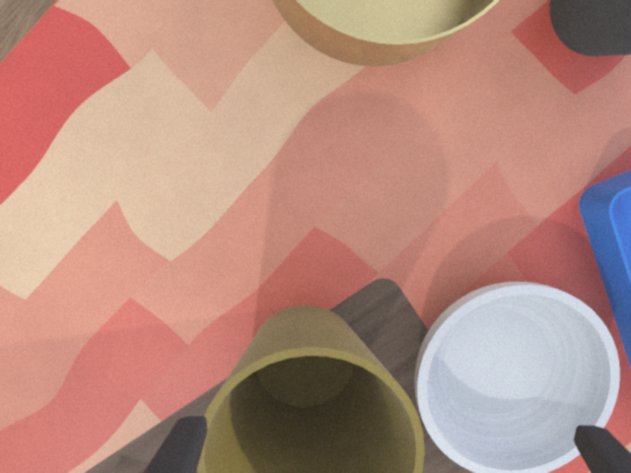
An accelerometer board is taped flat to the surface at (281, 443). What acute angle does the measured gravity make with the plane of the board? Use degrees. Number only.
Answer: 8
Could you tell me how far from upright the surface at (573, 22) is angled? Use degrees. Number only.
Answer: 8
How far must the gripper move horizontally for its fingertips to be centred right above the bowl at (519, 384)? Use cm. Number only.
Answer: 9.8
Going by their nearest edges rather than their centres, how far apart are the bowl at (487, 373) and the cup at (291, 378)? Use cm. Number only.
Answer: 2.0
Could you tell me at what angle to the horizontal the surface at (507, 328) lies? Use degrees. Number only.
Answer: 0
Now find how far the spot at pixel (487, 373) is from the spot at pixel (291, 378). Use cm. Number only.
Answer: 10.3
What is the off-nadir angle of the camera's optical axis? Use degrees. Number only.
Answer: 10
